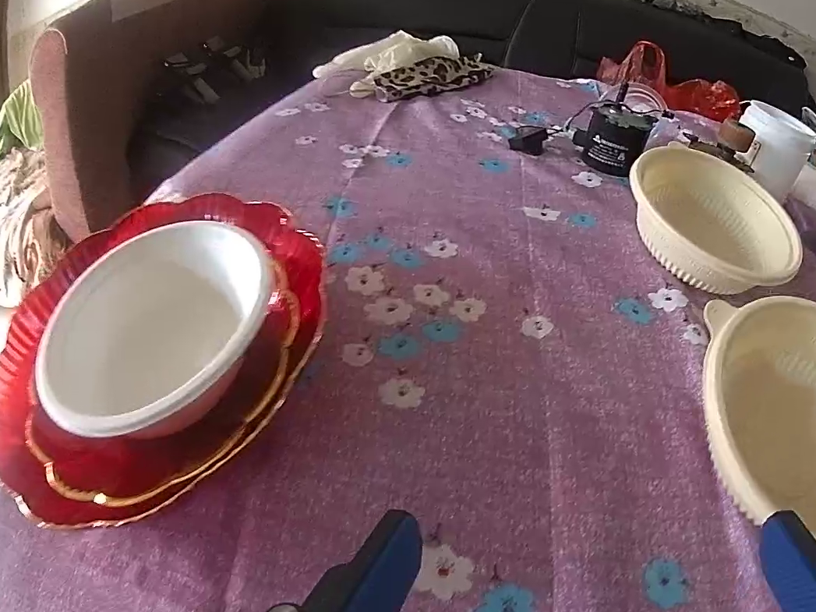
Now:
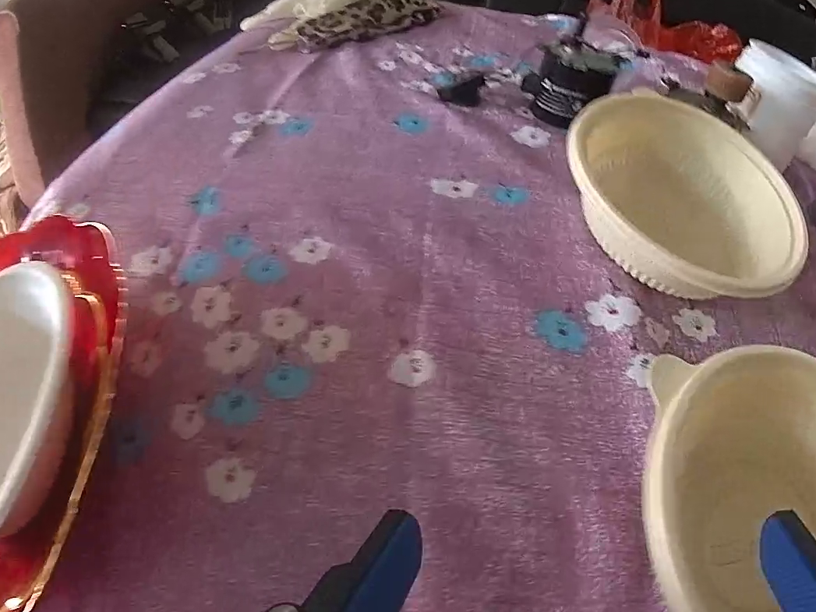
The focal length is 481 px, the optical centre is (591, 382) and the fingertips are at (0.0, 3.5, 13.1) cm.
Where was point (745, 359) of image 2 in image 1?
[769, 306]
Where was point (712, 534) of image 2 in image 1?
[756, 436]
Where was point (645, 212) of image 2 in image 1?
[685, 227]
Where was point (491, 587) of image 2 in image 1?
[610, 462]
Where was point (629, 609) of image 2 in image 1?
[704, 483]
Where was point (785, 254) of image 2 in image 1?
[786, 258]
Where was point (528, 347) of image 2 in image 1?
[613, 318]
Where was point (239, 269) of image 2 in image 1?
[384, 257]
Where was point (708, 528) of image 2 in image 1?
[751, 435]
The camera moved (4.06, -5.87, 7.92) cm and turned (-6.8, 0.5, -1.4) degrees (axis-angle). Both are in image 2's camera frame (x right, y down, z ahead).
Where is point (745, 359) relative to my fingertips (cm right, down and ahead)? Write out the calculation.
Match in image 1: (769, 306)
Lens distortion: small
Without the rotation = (769, 306) rotated by (6.8, -0.5, 1.4) degrees = (771, 251)
Shift in y = 251 - 359 = -108 px
Pixels from centre = 251 - 382 = -131 px
Depth = (focal length · move down - pixels from centre · move ahead) / shift = (481 · (-5.87) - (-131) · 7.92) / (-108) = (-2823.47 - (-1037.52)) / (-108) = -1785.95 / (-108) = 16.5 cm
Right of the camera ≈ 5.5 cm
Down from the camera ≈ -0.8 cm
Offset = (right, down, depth) - fingertips = (5.5, -0.8, 16.5) - (0.0, 3.5, 13.1) = (5.5, -4.3, 3.4) cm
Is that point where the fingertips would close? no
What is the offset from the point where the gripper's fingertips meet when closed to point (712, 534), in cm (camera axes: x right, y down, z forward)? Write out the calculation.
Match in image 1: (756, 436)
Lens distortion: small
Without the rotation = (756, 436) rotated by (6.8, -0.5, 1.4) degrees = (750, 383)
Shift in y = 383 - 534 = -151 px
Pixels from centre = 383 - 382 = 1 px
Depth = (focal length · move down - pixels from centre · move ahead) / shift = (481 · (-5.87) - 1 · 7.92) / (-151) = (-2823.47 - 7.92) / (-151) = -2831.39 / (-151) = 18.8 cm
Right of the camera ≈ 5.0 cm
Down from the camera ≈ 6.3 cm
Offset = (right, down, depth) - fingertips = (5.0, 6.3, 18.8) - (0.0, 3.5, 13.1) = (5.0, 2.8, 5.7) cm
Is that point where the fingertips would close? no
